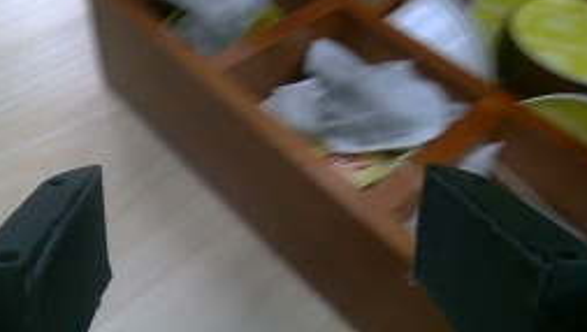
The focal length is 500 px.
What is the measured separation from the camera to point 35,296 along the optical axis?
6.1 cm

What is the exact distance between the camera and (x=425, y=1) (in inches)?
7.69

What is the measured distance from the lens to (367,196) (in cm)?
13.3

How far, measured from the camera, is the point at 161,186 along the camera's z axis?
186 mm

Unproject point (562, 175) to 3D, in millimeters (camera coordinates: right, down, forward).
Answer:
(77, 3, 161)

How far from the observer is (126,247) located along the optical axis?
16.9 centimetres

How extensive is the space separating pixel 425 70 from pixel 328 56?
3.2cm

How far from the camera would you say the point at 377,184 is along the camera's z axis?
0.447ft

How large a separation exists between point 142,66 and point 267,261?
8.2cm

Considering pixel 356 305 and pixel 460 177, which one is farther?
pixel 356 305

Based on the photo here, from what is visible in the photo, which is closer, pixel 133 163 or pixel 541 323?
pixel 541 323

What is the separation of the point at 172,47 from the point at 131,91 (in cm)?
4.8

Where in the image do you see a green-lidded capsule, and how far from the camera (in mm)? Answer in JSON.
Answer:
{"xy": [578, 38], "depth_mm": 211}

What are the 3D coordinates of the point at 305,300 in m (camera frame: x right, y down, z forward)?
(0.003, 0.045, 0.169)

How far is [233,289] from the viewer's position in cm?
16.7

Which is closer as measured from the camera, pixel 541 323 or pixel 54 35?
pixel 541 323

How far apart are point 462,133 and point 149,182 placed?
0.357 ft

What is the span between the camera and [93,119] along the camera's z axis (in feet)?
0.651
